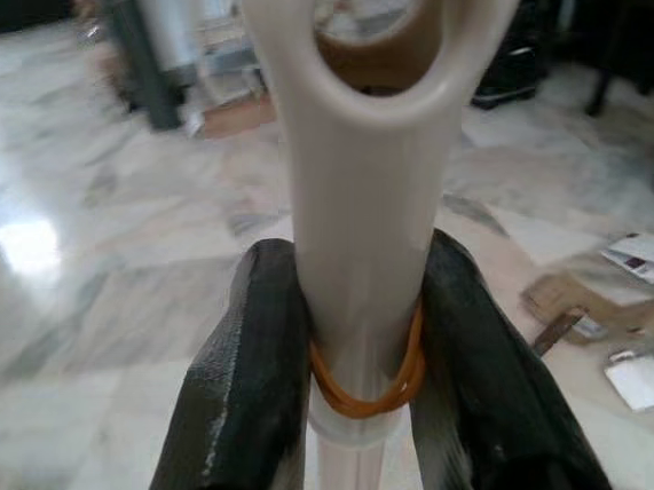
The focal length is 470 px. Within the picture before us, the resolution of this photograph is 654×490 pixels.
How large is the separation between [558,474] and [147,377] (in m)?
0.977

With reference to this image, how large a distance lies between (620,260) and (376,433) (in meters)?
1.158

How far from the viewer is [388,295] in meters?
0.071

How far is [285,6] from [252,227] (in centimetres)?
122.3

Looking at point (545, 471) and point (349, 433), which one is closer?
point (545, 471)

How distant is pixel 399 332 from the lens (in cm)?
7.8

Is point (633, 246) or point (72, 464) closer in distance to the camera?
point (72, 464)

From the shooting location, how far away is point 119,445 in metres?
0.848

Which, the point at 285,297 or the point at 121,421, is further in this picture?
the point at 121,421

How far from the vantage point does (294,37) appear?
0.076m

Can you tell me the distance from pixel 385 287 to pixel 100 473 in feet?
3.075

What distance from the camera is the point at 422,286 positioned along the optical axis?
0.079 metres

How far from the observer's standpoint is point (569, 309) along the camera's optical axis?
975 millimetres

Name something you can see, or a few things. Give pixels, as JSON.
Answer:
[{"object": "orange rubber band", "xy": [362, 408]}, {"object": "cream broom handle", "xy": [367, 153]}]

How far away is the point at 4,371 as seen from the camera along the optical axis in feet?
3.223

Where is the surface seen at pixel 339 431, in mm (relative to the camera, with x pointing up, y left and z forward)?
(-40, -3, 103)

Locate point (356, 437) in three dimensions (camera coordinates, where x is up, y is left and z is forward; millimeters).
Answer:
(-44, -7, 107)

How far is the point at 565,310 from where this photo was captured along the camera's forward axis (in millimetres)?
974
